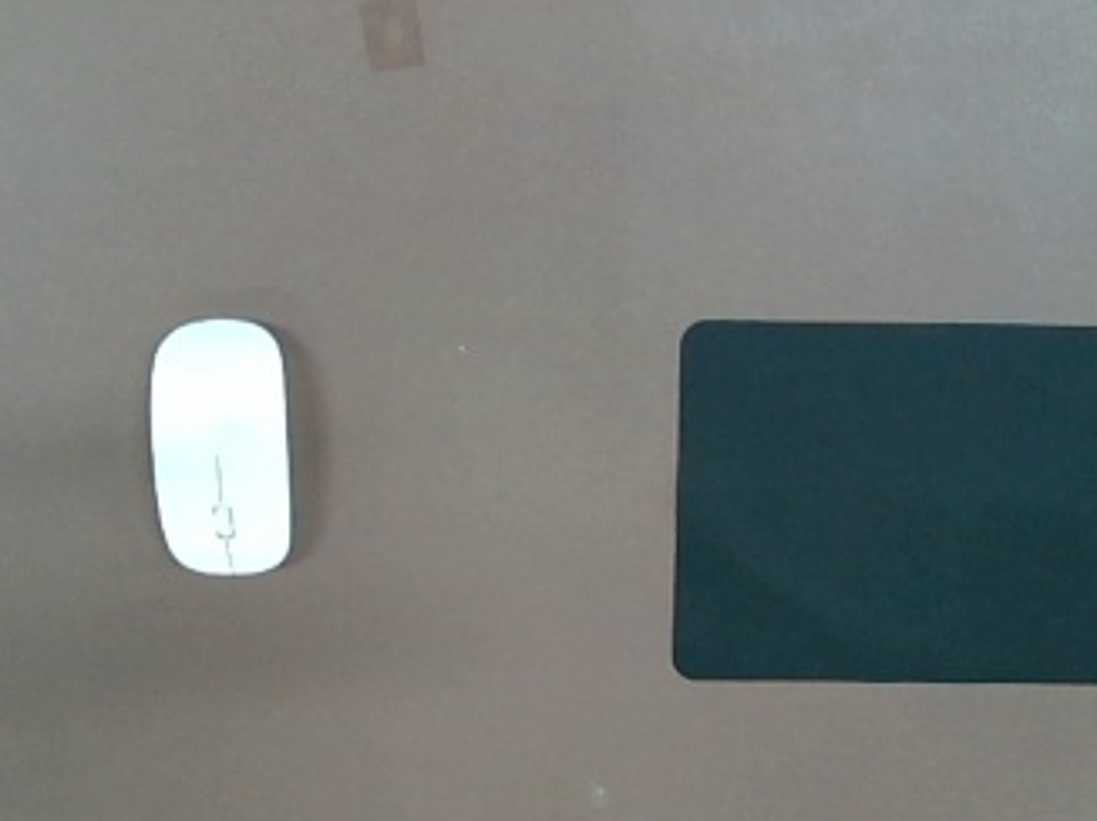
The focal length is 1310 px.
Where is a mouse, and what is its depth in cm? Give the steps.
Pixel: (227, 449)
Edges: (214, 320), (226, 572)
Apparent size = √((226 - 214)² + (572 - 320)²) = 252 px
True size ≈ 11.1 cm
Depth = focal length · true size / apparent size = 1310 · 11.1 / 252 = 57.7 cm
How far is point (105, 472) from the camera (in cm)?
58.1
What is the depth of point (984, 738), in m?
0.59
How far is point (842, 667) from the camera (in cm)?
58.9
